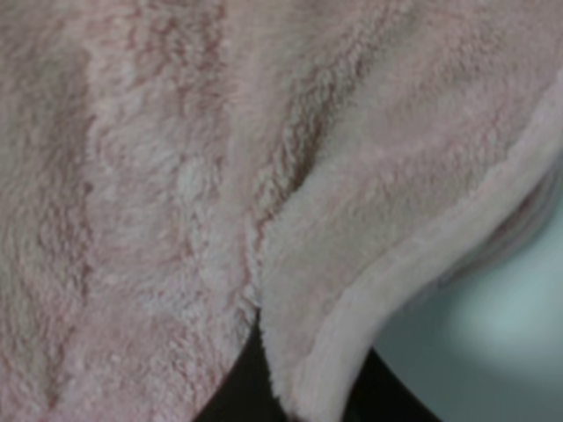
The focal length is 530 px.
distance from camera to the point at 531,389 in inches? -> 5.7 in, roughly.
